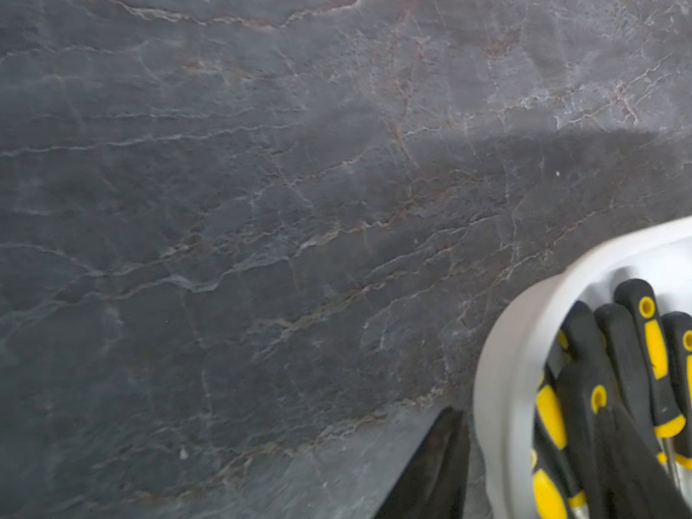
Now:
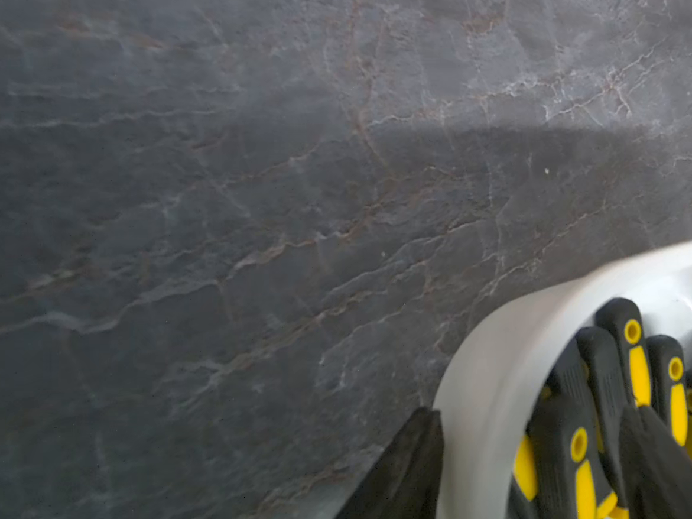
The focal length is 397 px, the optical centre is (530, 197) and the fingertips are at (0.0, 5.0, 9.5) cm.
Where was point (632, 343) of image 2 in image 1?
[647, 317]
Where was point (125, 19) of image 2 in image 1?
[226, 58]
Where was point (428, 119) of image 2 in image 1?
[453, 129]
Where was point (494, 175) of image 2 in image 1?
[510, 176]
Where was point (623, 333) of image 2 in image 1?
[638, 309]
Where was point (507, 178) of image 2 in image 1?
[521, 179]
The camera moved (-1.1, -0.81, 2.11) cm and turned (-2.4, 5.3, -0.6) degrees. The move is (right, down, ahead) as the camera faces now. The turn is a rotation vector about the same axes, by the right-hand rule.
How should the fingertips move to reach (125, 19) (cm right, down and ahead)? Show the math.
Same point in image 1: (226, 58)
Lens distortion: small
Corrected for the turn = (226, 58) rotated by (2.4, -5.3, 0.6) degrees = (159, 23)
Disparity in x = 159 - 125 = 34 px
Pixels from centre = 159 - 530 = -371 px
Depth = (focal length * move right - pixels from centre * move ahead) / disparity = (397 * (-1.1) - (-371) * 2.11) / 34 = (-436.7 - (-782.81)) / 34 = 346.11 / 34 = 10.2 cm
Right of the camera: about -10.4 cm
Down from the camera: about -4.3 cm
From the fingertips = (right, down, depth) - fingertips = (-10.4, -4.3, 10.2) - (0.0, 5.0, 9.5) = (-10.4, -9.3, 0.7) cm
Between the fingers? no
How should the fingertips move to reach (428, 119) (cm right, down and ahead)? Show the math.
Same point in image 1: (453, 129)
Lens distortion: small
Corrected for the turn = (453, 129) rotated by (2.4, -5.3, 0.6) degrees = (414, 109)
Disparity in x = 414 - 428 = -14 px
Pixels from centre = 414 - 530 = -116 px
Depth = (focal length * move right - pixels from centre * move ahead) / disparity = (397 * (-1.1) - (-116) * 2.11) / (-14) = (-436.7 - (-244.76)) / (-14) = -191.94 / (-14) = 13.7 cm
Right of the camera = (x - centre x) * depth / focal length = (428 - 530) * 13.7 / 397 = -3.5 cm
Down from the camera = (y - centre y) * depth / focal length = (119 - 197) * 13.7 / 397 = -2.7 cm
From the fingertips = (right, down, depth) - fingertips = (-3.5, -2.7, 13.7) - (0.0, 5.0, 9.5) = (-3.5, -7.7, 4.2) cm
Between the fingers? no
